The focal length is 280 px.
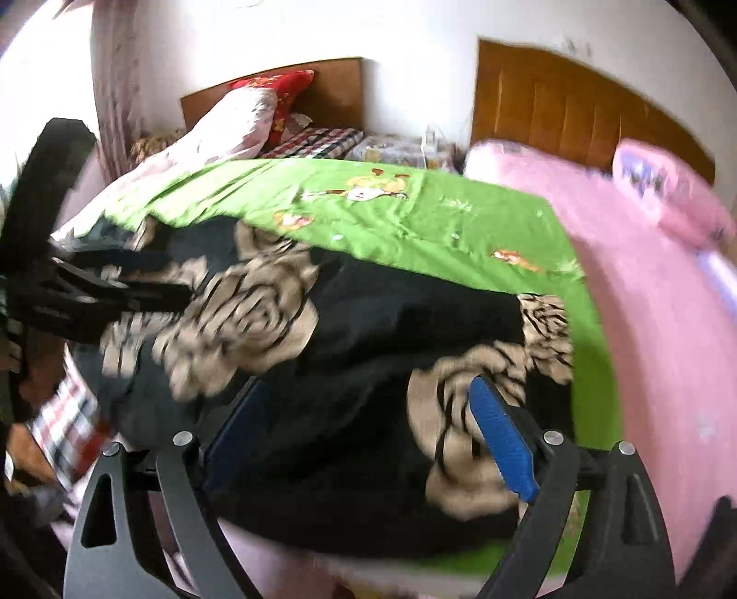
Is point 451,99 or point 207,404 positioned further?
point 451,99

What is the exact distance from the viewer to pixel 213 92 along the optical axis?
1.33m

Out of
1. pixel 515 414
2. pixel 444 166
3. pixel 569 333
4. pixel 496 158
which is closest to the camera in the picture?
pixel 515 414

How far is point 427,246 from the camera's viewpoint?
0.30 metres

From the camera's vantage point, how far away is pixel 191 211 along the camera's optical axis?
16.38 inches

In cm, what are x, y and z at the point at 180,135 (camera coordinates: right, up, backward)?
(-147.9, 130.8, -153.7)

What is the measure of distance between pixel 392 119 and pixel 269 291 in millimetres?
1541

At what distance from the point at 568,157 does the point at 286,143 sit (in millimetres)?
1465

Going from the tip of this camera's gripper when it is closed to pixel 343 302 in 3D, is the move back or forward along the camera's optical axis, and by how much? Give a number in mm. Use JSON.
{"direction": "forward", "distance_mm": 107}

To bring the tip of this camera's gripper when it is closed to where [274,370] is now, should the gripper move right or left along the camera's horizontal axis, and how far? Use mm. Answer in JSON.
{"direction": "left", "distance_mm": 69}

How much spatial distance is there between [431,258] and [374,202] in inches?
5.88

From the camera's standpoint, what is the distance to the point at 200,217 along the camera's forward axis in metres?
0.40

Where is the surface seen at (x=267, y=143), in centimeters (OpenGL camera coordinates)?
(-49.9, 77.7, -115.2)

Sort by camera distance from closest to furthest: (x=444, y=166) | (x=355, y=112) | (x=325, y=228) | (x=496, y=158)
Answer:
(x=325, y=228) < (x=496, y=158) < (x=444, y=166) < (x=355, y=112)

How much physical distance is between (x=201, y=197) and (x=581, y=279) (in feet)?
2.08

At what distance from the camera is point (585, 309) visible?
24.2 centimetres

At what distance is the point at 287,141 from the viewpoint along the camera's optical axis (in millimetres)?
1257

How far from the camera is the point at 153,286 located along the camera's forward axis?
0.371ft

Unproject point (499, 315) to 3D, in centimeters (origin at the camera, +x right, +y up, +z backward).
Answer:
(10.8, -0.9, -22.4)

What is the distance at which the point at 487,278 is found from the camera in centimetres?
26.5

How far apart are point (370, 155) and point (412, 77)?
1.919 feet

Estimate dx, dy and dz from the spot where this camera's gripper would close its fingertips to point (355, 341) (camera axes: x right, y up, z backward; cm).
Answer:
(-1.3, 1.0, -7.6)

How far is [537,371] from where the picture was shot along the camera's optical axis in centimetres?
18.6

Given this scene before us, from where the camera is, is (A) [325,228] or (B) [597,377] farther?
(A) [325,228]

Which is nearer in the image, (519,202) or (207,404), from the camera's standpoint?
(207,404)

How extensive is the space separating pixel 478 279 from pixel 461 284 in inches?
1.05

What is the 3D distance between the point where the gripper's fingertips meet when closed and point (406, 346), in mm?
80
